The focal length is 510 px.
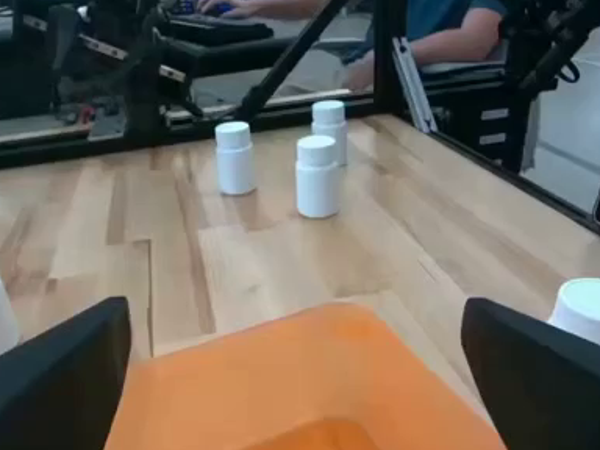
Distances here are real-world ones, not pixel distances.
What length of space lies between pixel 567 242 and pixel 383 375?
0.762ft

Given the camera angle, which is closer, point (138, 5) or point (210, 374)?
point (210, 374)

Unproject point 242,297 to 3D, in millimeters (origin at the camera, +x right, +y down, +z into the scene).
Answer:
(-45, 56, 385)

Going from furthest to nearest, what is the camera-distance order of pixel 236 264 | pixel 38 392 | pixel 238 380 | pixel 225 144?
pixel 225 144 → pixel 236 264 → pixel 238 380 → pixel 38 392

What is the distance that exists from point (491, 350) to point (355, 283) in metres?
0.296

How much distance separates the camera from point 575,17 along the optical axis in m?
0.726

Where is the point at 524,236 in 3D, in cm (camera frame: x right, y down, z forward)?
(18.7, 1.0, 44.3)

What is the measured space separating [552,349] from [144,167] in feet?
1.992

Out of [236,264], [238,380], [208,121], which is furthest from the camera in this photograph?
[208,121]

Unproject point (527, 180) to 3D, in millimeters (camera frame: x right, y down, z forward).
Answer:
(230, -45, 540)

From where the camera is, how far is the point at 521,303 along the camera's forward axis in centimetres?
36.5

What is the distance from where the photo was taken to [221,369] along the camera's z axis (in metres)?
0.306

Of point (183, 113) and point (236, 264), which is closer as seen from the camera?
point (236, 264)

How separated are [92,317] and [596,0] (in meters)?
0.805

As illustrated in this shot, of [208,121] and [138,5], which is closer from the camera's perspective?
[138,5]

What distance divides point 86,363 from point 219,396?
0.222 metres

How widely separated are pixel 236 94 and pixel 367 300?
486 millimetres

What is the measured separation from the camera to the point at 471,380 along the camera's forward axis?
0.990 ft

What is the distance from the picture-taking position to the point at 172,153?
2.214 feet

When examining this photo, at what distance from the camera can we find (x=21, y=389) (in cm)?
6.3

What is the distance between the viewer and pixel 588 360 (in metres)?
0.079

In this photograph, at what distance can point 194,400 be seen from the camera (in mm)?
289

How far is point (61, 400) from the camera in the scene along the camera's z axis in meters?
0.072
